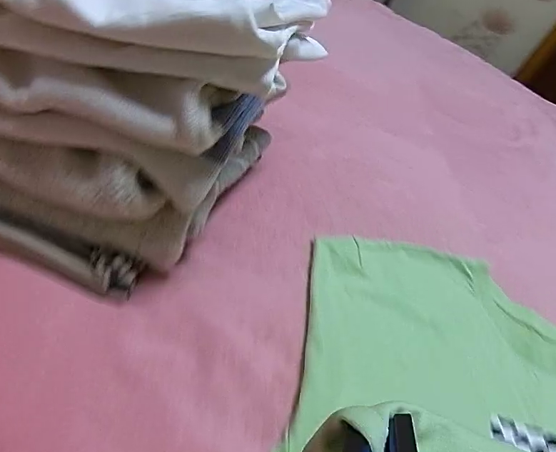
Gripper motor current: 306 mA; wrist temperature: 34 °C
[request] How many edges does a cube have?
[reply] Twelve edges
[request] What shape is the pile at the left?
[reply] It is a tall, layered stack with rounded folded edges.
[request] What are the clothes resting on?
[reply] They are resting on a pink fabric surface that looks like a bed.
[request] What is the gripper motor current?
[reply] 306 mA
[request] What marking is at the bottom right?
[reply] A black and white pattern
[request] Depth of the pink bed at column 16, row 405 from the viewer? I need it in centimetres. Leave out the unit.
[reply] 22.0
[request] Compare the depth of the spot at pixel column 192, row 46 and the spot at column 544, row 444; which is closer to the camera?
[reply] spot at pixel column 192, row 46
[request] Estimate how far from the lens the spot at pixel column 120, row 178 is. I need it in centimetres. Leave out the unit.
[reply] 25.3
